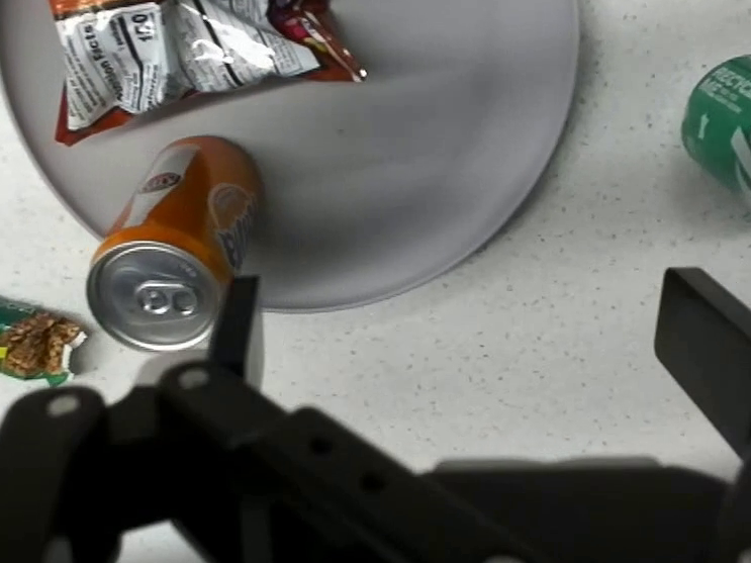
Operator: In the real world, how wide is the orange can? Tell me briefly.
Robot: 2.0 inches or so.
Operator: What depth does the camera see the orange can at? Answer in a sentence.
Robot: The camera is 12.5 inches from the orange can.
